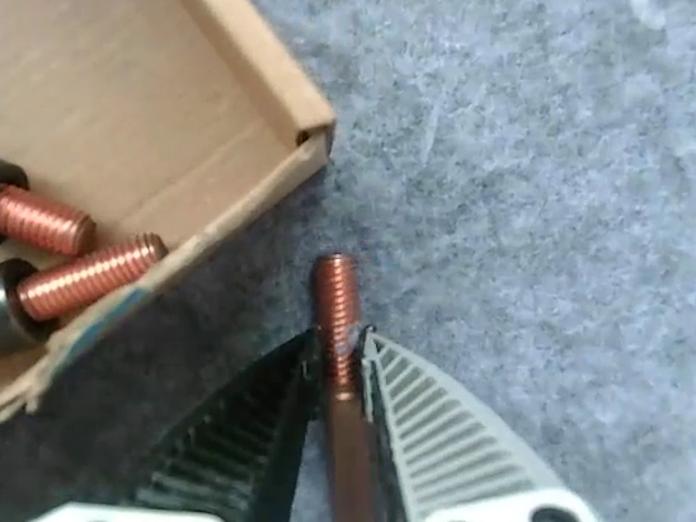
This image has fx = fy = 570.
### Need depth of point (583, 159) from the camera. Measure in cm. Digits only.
12.5

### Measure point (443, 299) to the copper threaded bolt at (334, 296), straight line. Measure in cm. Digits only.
2.5

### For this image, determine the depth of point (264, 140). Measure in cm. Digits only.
12.2

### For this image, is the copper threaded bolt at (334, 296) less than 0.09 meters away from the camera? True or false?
false

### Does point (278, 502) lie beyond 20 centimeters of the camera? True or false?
false

